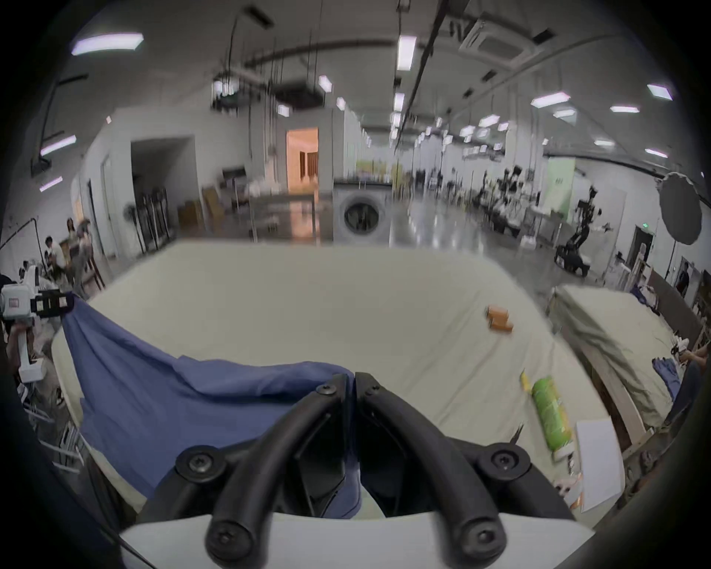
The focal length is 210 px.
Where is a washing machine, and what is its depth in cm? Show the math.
Position in the image: (361, 204)
Edge pixels: (333, 212), (391, 212)
Apparent size = 391 - 333 = 58 px
Actual size ~ 58.7 cm
Distance = focal length * actual size / apparent size = 210 * 58.7 / 58 = 212.5 cm
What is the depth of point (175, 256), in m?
0.92
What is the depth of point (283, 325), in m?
0.52
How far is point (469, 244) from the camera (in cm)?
309.4
